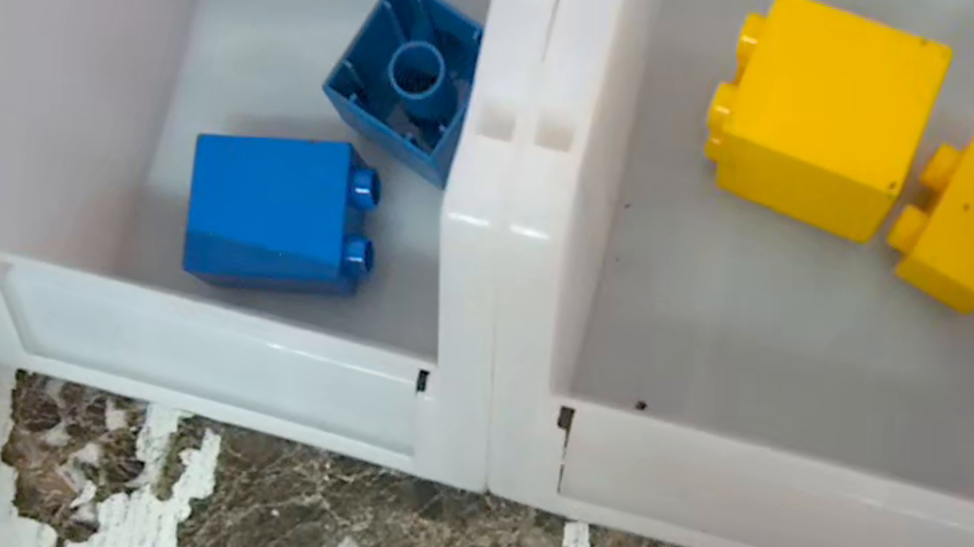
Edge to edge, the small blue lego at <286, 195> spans 42 mm.
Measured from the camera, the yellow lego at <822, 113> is 188 mm away.
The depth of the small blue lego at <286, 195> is 213 mm.
